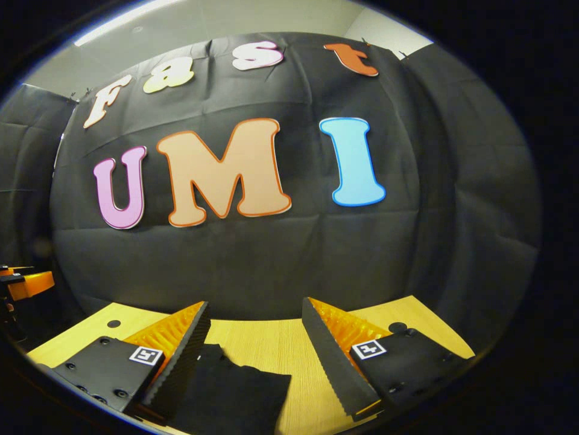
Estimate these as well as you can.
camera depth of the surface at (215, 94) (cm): 44.4
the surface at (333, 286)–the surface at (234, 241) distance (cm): 29.8
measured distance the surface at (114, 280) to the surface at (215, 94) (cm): 75.7
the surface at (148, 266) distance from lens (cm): 45.9
